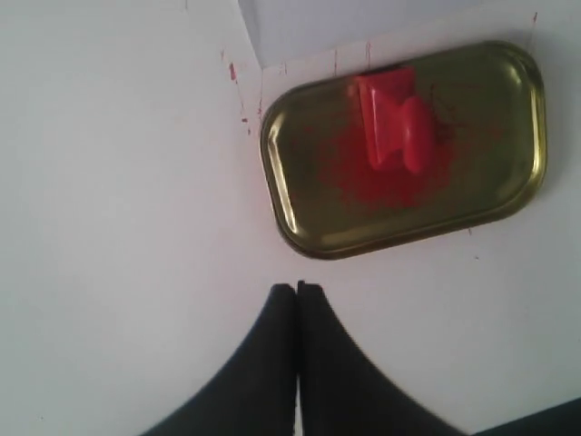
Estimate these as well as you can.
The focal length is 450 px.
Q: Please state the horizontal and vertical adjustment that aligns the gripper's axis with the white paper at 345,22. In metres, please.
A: Right: 0.023 metres, up: 0.075 metres
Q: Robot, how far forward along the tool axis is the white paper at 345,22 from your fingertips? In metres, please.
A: ~0.115 metres
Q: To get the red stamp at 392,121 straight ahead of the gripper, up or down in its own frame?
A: Up
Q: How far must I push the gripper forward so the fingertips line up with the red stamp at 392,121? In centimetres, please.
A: ~8.5 centimetres
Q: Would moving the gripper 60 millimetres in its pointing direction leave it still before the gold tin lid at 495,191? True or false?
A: True
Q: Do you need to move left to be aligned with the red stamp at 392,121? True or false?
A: False
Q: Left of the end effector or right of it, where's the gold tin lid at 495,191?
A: Right
